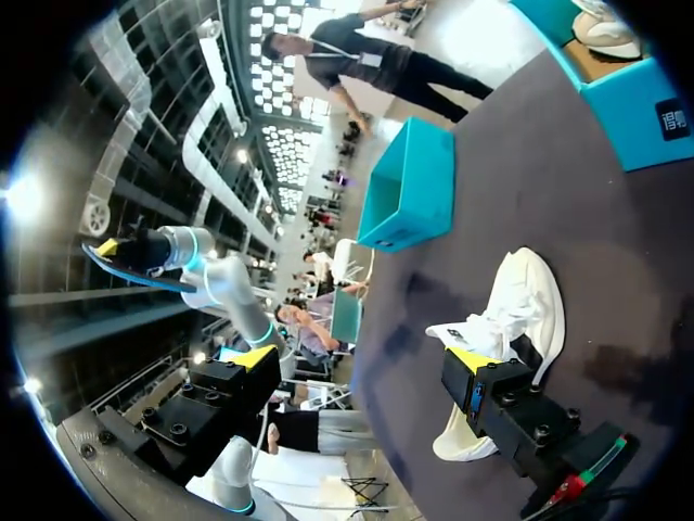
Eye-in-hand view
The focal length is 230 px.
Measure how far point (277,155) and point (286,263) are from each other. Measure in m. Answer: Straight line: 3.60 m.
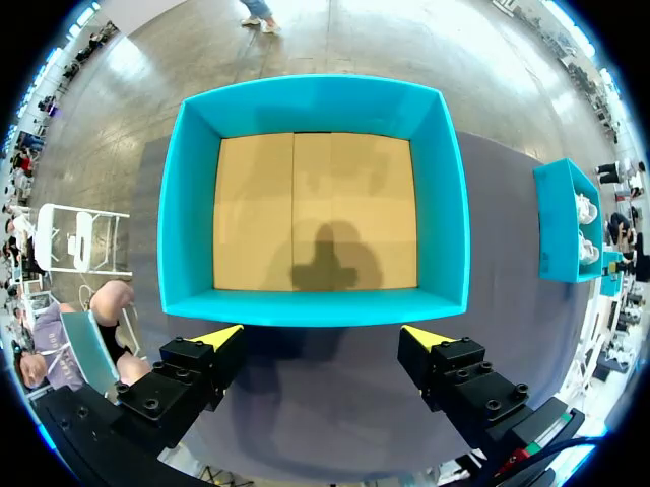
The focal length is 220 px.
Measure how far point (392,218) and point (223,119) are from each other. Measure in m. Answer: Straight line: 0.33 m.
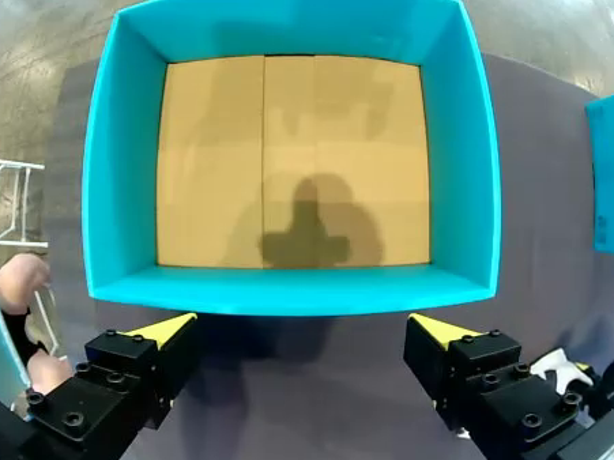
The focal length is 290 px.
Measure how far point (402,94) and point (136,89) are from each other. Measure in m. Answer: Straight line: 0.34 m.
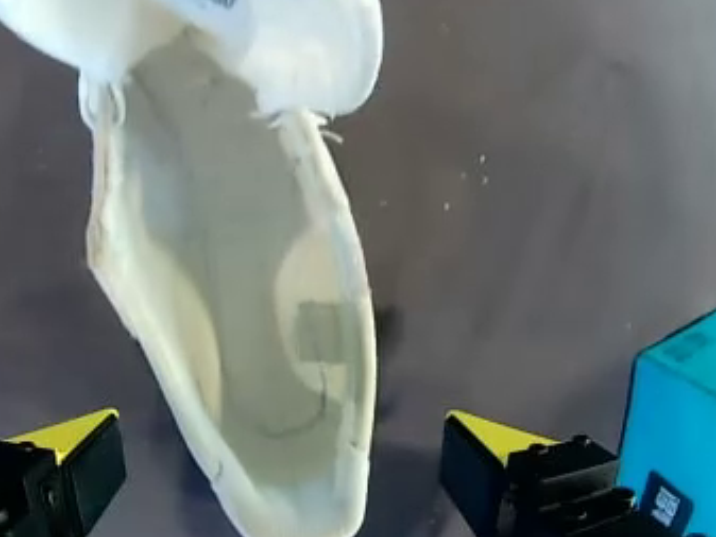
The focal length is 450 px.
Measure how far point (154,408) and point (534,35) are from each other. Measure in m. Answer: Straight line: 0.31 m.
